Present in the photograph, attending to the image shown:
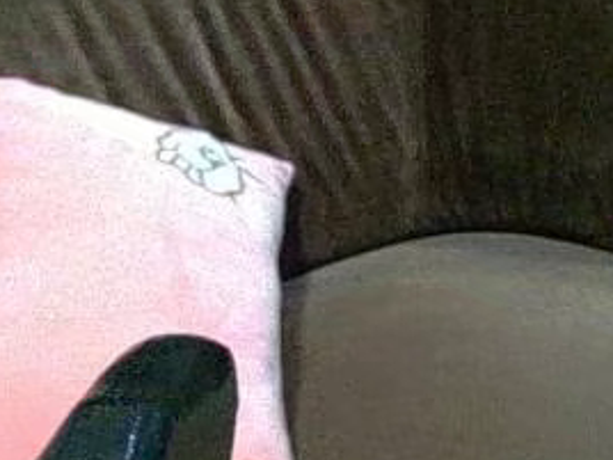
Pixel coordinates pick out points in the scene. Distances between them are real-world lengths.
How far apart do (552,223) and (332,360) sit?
0.26 meters

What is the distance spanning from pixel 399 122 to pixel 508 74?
10.9 centimetres

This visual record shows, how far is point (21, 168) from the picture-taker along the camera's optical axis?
0.67m

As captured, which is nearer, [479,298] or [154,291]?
[154,291]

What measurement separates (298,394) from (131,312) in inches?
6.74

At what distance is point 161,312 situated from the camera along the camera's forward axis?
603 millimetres

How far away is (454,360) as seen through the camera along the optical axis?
70.8 centimetres

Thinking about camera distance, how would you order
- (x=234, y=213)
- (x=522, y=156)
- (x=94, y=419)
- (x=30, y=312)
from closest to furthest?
(x=94, y=419)
(x=30, y=312)
(x=234, y=213)
(x=522, y=156)

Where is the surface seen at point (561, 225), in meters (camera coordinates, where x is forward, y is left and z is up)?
(0.846, -0.231, 0.004)

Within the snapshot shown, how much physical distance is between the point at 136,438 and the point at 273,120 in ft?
2.54

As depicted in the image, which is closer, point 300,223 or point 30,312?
point 30,312

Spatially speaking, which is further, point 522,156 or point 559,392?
point 522,156

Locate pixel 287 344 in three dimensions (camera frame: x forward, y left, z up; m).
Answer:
(0.779, 0.017, -0.096)

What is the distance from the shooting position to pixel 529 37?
797mm

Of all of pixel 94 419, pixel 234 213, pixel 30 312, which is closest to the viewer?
pixel 94 419

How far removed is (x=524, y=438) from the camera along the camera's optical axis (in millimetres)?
623

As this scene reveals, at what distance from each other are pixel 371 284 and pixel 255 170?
15.7 cm

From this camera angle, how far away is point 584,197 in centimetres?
81.9

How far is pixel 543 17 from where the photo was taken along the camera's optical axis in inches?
30.96

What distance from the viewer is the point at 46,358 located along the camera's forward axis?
55.7 centimetres

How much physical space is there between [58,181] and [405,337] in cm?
28.8

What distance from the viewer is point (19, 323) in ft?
1.87

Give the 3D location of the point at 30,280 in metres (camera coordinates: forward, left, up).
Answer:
(0.596, 0.171, -0.032)
